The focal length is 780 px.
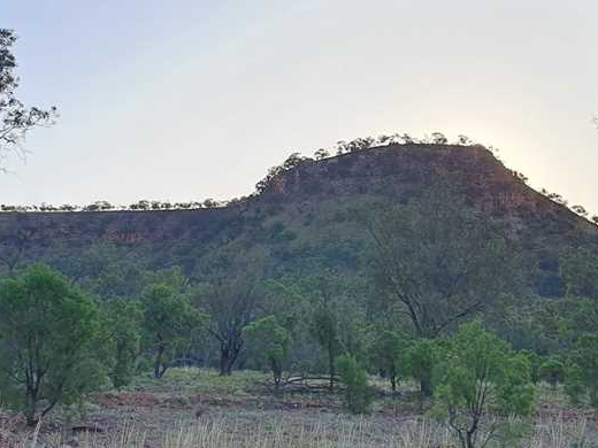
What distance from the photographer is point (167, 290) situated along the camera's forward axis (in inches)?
1466

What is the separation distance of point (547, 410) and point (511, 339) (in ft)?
71.0

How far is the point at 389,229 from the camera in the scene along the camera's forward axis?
38565 mm

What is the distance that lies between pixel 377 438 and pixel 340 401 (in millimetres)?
12243

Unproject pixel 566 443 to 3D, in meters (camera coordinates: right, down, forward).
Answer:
(5.11, 4.20, 15.27)

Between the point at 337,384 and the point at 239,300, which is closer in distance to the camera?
the point at 337,384

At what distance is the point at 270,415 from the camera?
2157 centimetres

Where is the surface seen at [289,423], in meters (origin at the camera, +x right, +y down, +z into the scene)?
(-0.23, 4.77, 19.14)

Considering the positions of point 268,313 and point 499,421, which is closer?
point 499,421

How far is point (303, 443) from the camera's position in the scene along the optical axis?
14.3m

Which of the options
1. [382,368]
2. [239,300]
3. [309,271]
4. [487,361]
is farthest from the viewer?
[309,271]

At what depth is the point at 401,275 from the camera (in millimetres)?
37368

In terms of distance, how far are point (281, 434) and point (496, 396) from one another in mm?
4218

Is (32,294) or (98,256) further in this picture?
(98,256)

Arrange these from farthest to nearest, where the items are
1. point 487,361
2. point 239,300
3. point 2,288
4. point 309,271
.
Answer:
1. point 309,271
2. point 239,300
3. point 2,288
4. point 487,361

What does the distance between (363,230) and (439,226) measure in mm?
39007

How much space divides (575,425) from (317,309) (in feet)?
47.7

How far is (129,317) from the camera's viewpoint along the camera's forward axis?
3074cm

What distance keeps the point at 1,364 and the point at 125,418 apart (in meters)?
3.27

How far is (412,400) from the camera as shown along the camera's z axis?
2913 cm

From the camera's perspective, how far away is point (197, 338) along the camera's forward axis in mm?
42226

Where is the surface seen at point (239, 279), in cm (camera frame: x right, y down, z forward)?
(-331, 310, 4411)

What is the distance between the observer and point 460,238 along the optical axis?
3739 centimetres
